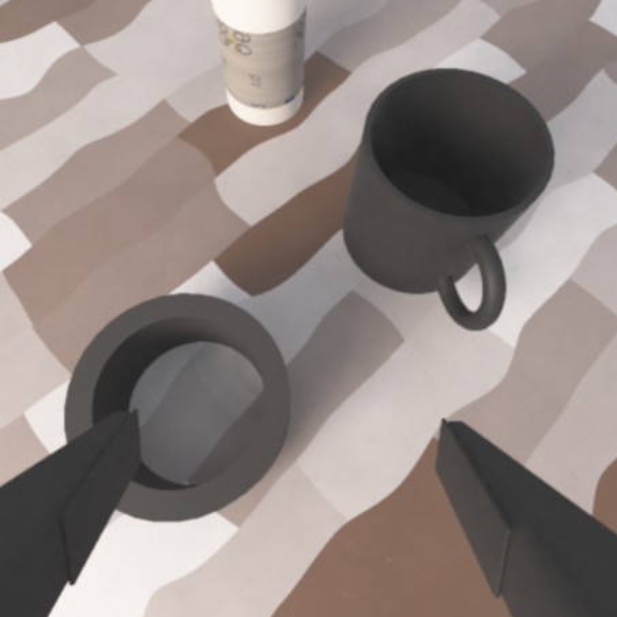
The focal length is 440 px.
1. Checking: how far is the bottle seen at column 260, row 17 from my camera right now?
23.0 cm
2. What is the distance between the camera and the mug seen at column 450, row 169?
27.9 cm
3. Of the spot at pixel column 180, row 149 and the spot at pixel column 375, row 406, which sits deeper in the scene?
the spot at pixel column 180, row 149
